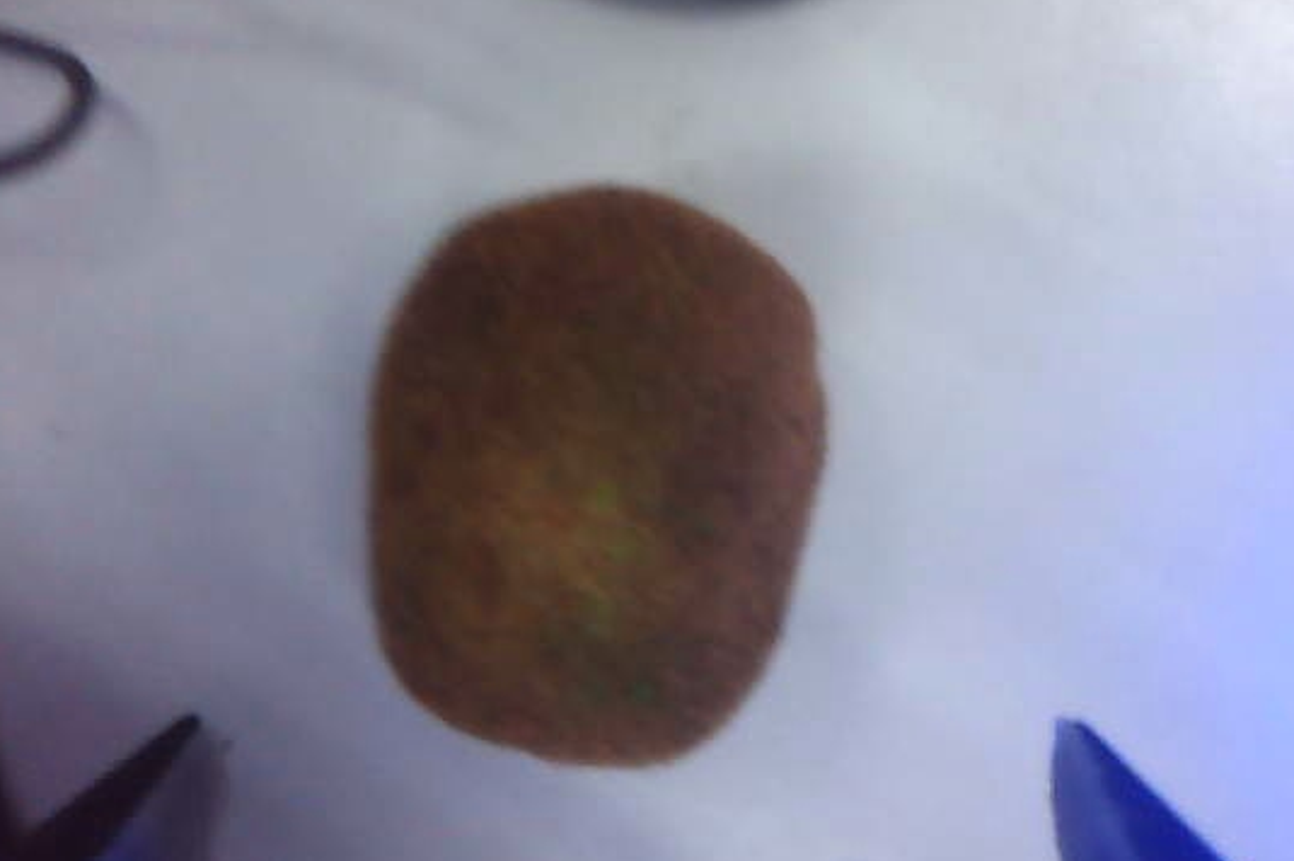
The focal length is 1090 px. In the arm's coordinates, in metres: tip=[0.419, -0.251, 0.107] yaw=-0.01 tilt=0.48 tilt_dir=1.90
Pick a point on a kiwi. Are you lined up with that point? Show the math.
Kiwi: at (596, 472)
Spot straight below the gripper: (687, 634)
Error right in the picture ≈ -0.009 m
Error up in the picture ≈ 0.018 m
Picture right, in the arm's axes = (cos(yaw), sin(yaw)) = (cos(-0.01), sin(-0.01)) = (1.000, -0.010)
Picture up, in the arm's axes = (-sin(yaw), cos(yaw)) = (0.010, 1.000)
Move = error right × picture right + error up × picture up = -0.009 × (1.000, -0.010) + 0.018 × (0.010, 1.000) = (-0.009, 0.018) m
New position = tip + move = (0.419, -0.251) + (-0.009, 0.018) = (0.410, -0.233) m
Distance to move = √((-0.009)² + 0.018²) = 0.02012 m
Lined up (within 0.02 m)? 0.02012 ≥ 0.02, so no
